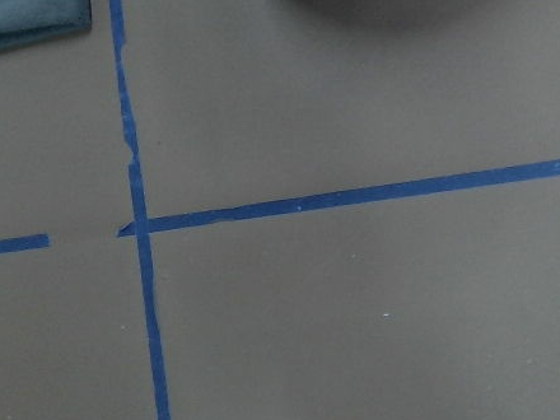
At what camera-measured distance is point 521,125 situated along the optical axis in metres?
0.37

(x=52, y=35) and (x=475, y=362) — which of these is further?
(x=52, y=35)

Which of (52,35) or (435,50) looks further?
(52,35)

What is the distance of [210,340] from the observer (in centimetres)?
40.6

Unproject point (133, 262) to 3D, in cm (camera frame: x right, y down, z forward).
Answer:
(-10.4, 3.7, 41.7)

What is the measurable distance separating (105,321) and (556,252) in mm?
306

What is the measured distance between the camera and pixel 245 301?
402mm

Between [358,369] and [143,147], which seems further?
[143,147]

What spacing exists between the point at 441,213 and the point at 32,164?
0.958 feet

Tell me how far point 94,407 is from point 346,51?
0.998ft

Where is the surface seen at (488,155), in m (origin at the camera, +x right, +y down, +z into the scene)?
(0.133, -0.035, 0.374)

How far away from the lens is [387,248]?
0.39m

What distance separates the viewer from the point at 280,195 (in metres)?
0.40

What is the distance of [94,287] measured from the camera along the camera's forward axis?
422mm

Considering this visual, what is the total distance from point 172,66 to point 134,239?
125mm

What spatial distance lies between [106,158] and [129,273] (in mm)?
83

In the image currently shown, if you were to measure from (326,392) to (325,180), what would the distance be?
14.1 centimetres

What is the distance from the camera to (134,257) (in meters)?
0.42

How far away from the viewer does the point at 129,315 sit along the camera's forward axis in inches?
16.42

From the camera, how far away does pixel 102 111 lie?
42.2 centimetres

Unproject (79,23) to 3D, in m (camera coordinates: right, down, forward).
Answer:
(-0.143, -0.133, 0.418)
